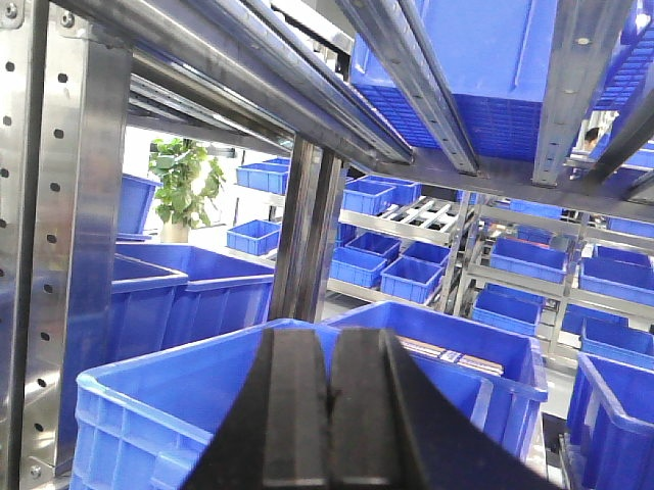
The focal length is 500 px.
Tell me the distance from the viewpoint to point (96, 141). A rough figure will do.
488 mm
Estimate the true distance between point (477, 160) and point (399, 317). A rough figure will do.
410 mm
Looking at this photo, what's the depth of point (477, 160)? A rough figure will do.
1033 mm
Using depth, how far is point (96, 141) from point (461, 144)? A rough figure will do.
535 mm
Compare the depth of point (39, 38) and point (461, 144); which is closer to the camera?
Point (39, 38)
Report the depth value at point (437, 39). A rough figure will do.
651 mm
